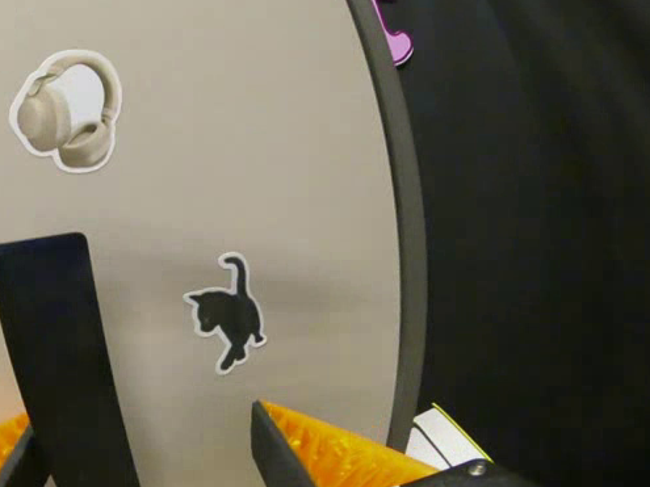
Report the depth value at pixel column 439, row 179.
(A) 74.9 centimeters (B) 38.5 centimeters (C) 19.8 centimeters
(A) 74.9 centimeters

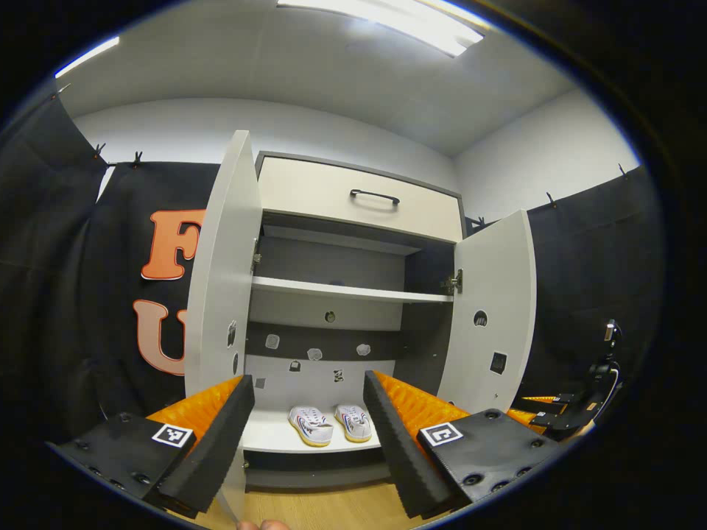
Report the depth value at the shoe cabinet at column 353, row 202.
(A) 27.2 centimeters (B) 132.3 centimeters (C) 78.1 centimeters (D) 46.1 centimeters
(D) 46.1 centimeters

